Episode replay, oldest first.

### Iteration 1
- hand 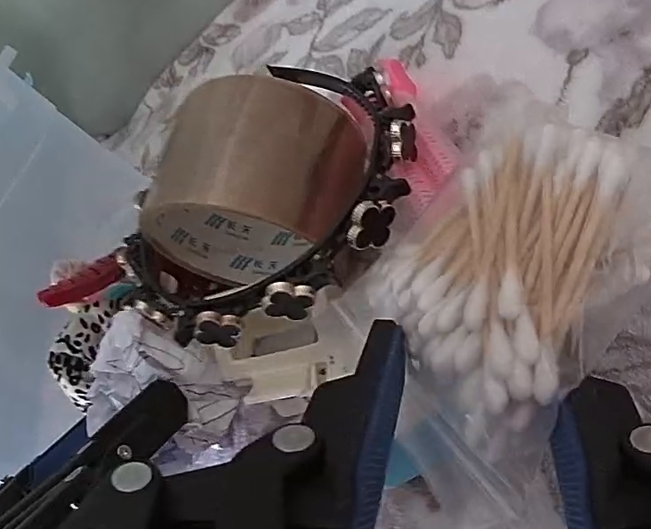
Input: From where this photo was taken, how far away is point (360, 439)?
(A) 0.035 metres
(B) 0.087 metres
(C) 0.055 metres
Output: B

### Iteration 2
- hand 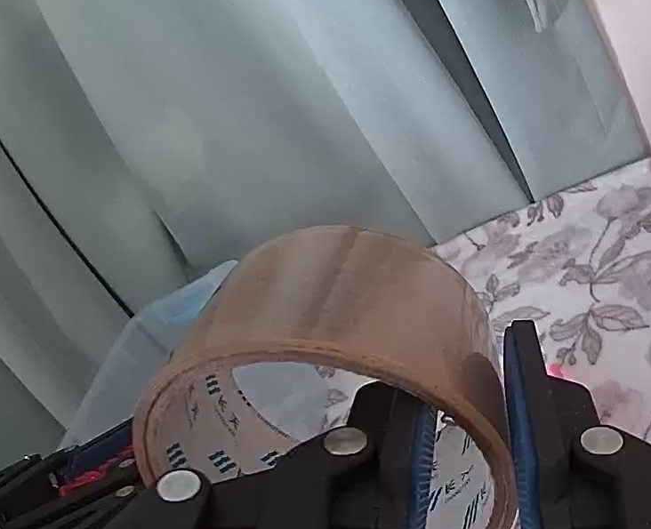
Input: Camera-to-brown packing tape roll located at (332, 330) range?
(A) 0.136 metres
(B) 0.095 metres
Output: B
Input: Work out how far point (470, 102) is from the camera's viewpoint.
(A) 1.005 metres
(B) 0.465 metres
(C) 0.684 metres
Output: B
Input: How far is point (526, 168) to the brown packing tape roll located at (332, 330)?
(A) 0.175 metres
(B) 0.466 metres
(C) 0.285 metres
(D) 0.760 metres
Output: B
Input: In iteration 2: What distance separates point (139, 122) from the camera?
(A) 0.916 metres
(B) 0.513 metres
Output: B
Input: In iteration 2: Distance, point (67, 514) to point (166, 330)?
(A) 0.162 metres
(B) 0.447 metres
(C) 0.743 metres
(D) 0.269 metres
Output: B

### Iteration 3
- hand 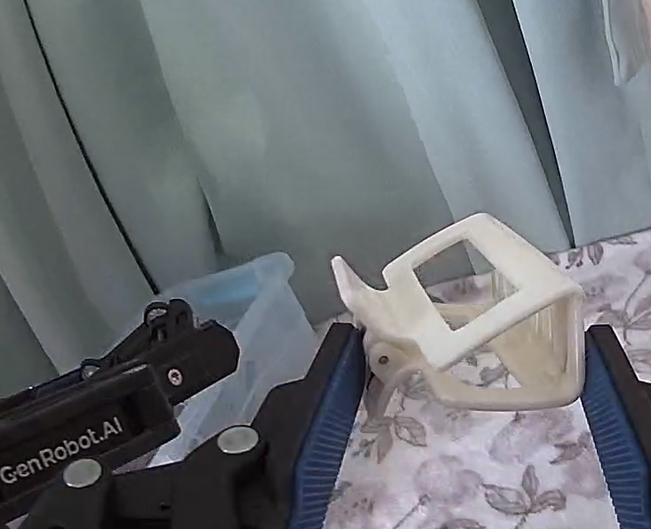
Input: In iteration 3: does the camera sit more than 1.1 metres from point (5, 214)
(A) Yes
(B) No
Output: B
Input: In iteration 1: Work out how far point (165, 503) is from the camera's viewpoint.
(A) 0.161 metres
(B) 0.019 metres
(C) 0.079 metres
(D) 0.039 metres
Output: C
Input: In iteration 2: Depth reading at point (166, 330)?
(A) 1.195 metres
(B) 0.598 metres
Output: B
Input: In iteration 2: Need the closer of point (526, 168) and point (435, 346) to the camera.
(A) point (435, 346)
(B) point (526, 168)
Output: A
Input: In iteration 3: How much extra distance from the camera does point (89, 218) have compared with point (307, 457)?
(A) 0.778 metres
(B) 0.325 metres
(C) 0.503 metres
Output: C
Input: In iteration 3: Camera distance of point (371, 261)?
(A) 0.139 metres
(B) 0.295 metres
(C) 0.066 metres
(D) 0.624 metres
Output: D
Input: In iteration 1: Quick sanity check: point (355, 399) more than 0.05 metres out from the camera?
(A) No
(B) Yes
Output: B
